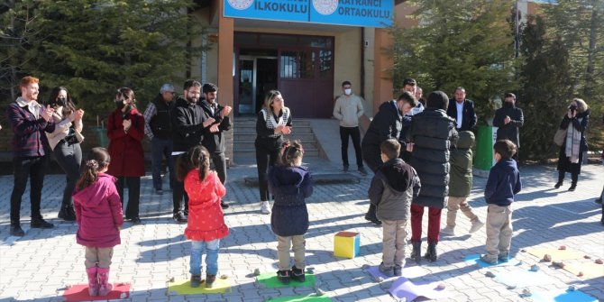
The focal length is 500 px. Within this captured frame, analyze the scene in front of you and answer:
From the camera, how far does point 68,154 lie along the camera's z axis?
20.6 ft

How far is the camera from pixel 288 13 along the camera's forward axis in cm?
1124

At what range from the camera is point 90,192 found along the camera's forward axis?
410 centimetres

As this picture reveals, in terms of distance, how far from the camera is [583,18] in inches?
523

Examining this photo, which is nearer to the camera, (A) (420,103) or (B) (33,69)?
(A) (420,103)

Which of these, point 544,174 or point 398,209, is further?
point 544,174

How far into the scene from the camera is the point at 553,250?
5.62 m

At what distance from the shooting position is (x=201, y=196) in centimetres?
437

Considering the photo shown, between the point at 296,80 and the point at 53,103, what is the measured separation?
33.1 ft

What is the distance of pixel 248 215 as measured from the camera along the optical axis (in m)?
7.02

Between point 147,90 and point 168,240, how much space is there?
16.0 ft

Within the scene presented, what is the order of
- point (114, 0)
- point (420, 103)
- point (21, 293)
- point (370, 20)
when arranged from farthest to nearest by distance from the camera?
1. point (370, 20)
2. point (114, 0)
3. point (420, 103)
4. point (21, 293)

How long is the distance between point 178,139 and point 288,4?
5779 millimetres

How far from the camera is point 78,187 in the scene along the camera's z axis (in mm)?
4113

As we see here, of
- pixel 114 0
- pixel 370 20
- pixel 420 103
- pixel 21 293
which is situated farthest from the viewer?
pixel 370 20

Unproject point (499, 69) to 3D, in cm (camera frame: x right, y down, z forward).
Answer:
(425, -174, 1084)

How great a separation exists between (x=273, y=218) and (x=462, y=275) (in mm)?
1915

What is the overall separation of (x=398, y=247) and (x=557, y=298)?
1.39 metres

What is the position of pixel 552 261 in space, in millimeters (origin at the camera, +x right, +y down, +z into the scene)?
(2569, 1139, 5180)

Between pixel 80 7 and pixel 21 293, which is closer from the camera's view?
pixel 21 293

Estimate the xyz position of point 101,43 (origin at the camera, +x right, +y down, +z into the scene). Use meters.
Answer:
(-3.88, -2.08, 9.77)

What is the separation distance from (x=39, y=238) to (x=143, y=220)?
126cm

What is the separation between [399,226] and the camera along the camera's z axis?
4695mm
